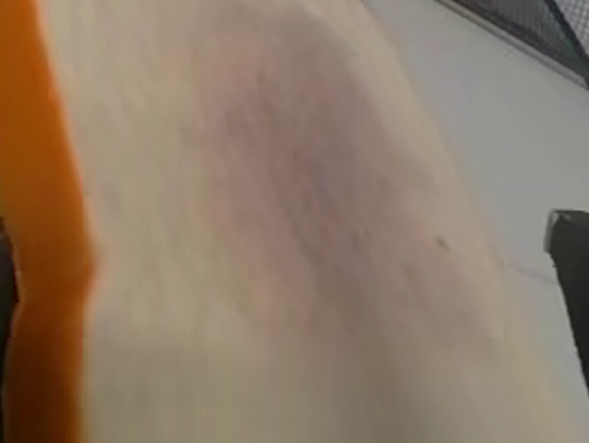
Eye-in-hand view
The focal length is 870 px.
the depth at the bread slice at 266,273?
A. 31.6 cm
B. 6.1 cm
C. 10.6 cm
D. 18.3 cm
C
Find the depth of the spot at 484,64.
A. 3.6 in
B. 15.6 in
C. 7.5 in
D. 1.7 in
B
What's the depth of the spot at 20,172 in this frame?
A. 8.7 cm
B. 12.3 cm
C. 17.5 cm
A
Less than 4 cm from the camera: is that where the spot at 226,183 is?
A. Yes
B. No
B
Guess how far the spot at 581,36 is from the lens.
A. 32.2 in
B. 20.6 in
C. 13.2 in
B
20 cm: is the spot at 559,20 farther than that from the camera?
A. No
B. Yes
B
